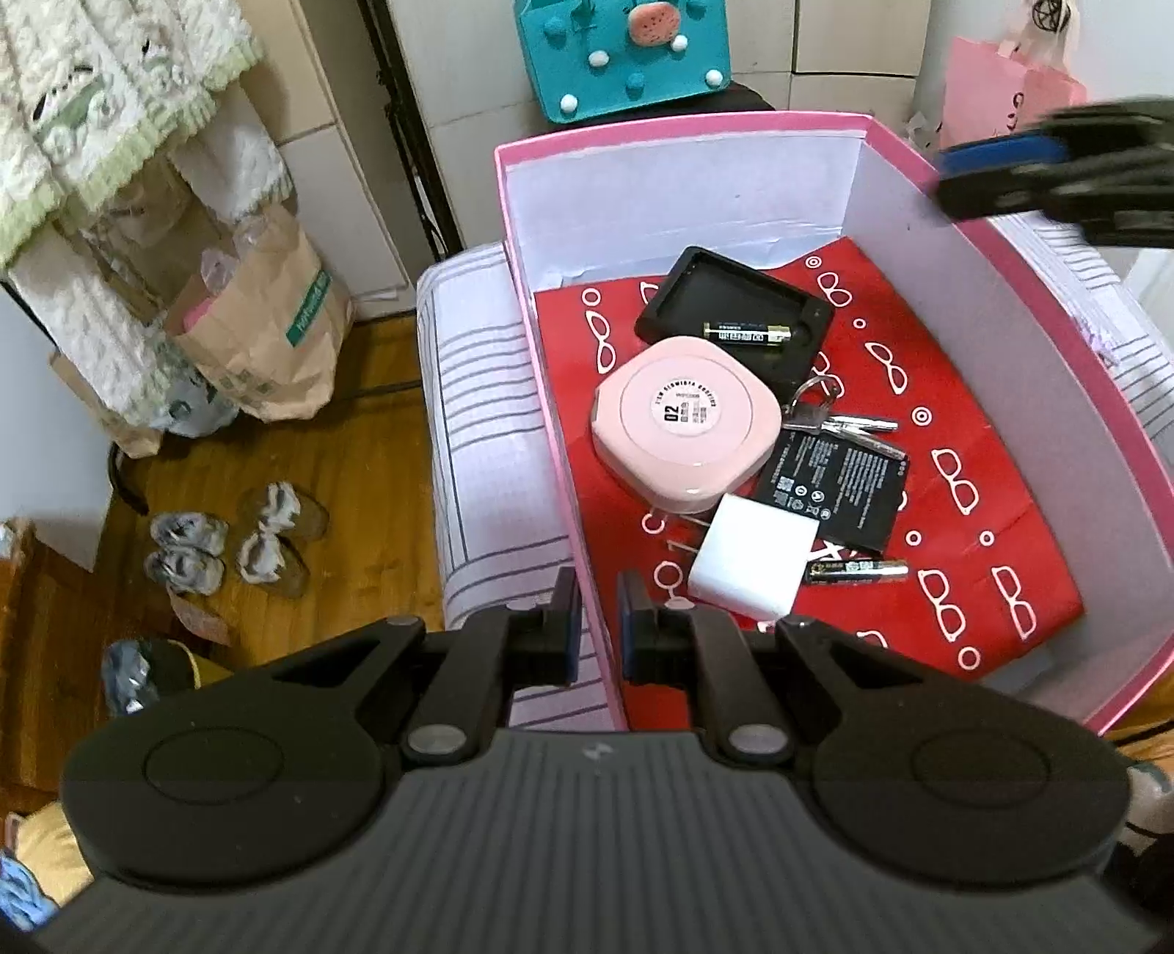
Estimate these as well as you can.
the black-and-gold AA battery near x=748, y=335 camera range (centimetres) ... 25
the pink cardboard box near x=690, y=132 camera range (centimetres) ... 23
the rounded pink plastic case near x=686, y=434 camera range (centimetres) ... 22
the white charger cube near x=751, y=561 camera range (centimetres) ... 20
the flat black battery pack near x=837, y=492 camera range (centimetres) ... 22
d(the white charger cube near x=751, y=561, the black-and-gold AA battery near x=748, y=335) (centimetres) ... 11
